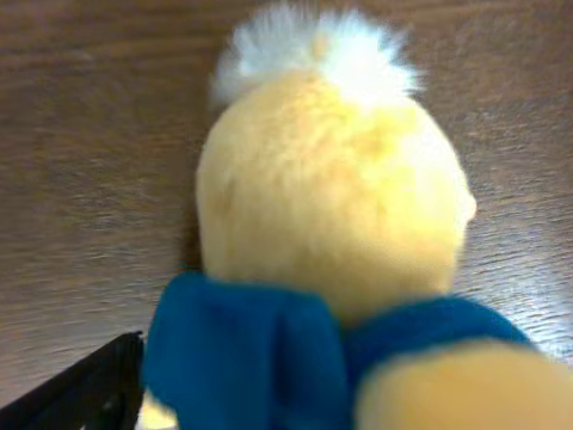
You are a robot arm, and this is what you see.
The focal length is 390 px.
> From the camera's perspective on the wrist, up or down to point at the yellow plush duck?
up
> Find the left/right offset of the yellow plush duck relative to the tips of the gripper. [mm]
9 millimetres to the right
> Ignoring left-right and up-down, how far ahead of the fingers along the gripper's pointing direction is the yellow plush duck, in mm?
roughly 11 millimetres
